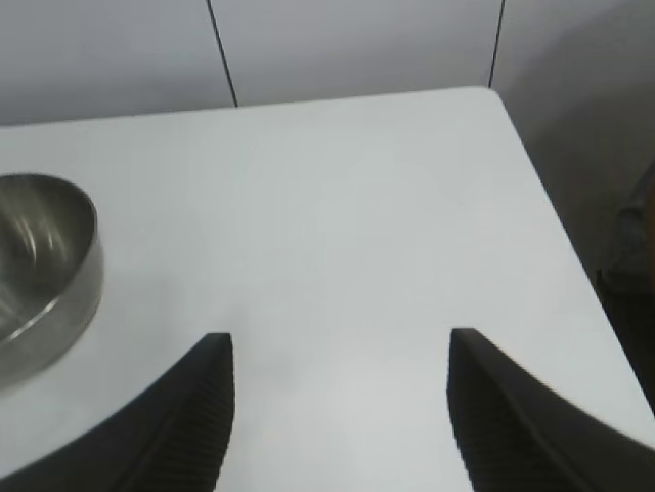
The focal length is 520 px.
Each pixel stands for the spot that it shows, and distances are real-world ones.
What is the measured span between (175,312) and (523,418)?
37.3cm

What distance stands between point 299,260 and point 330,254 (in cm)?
2.7

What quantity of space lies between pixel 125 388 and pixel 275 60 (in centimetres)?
42.9

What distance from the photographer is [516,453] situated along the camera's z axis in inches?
3.28

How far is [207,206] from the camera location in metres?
0.507

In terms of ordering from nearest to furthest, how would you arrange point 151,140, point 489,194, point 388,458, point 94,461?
point 94,461 < point 388,458 < point 489,194 < point 151,140

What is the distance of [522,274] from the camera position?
1.416 ft

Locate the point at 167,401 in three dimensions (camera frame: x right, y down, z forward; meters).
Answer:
(-0.027, 0.028, 0.088)

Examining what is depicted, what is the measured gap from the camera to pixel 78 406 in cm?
36.8

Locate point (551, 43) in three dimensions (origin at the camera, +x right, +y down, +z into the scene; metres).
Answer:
(0.268, -0.233, 0.646)

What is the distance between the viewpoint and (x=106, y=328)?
41.3 cm

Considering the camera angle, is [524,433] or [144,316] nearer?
[524,433]

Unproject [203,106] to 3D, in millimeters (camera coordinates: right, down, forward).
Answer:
(-166, -167, 683)

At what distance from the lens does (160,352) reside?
1.298 feet

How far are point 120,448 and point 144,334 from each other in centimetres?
35.5

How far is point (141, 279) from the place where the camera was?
1.462ft

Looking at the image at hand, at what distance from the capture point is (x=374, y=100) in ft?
2.075

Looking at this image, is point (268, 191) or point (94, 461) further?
point (268, 191)

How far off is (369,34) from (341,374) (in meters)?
0.427

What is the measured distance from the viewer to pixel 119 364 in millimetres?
390

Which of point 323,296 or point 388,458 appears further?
point 323,296

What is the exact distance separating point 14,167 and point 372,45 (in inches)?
16.67

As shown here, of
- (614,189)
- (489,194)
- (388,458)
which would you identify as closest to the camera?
(388,458)
